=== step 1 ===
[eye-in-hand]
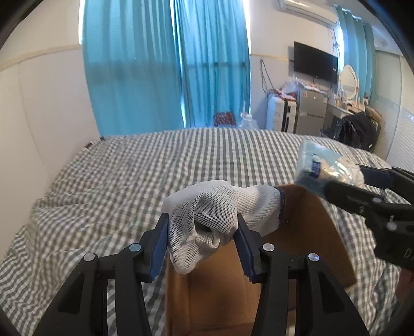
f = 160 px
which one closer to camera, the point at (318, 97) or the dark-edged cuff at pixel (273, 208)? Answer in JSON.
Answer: {"value": "dark-edged cuff at pixel (273, 208)"}
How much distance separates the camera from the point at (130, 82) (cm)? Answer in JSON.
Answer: {"value_cm": 84.9}
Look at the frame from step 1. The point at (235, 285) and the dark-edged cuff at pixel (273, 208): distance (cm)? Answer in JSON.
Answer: {"value_cm": 16.0}
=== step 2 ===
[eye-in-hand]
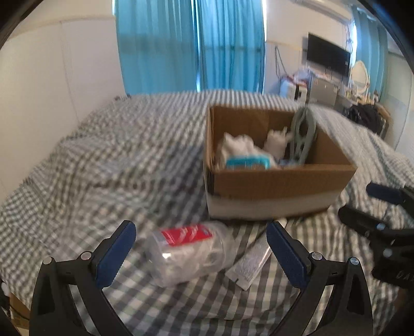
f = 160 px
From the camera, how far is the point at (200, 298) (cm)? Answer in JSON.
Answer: {"value_cm": 13.4}
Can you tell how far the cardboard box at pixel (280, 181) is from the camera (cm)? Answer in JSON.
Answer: {"value_cm": 14.8}
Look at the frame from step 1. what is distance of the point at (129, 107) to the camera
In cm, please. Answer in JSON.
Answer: {"value_cm": 91.0}
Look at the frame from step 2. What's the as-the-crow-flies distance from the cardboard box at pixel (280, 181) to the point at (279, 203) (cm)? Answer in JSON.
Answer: {"value_cm": 4.0}
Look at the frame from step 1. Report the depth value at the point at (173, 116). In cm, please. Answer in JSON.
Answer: {"value_cm": 172.5}
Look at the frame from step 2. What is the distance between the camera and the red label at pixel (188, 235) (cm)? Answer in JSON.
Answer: {"value_cm": 14.5}
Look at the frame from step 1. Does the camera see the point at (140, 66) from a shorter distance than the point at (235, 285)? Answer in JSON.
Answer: {"value": false}
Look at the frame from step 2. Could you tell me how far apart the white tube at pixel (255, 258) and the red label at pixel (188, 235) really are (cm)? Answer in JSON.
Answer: {"value_cm": 8.8}
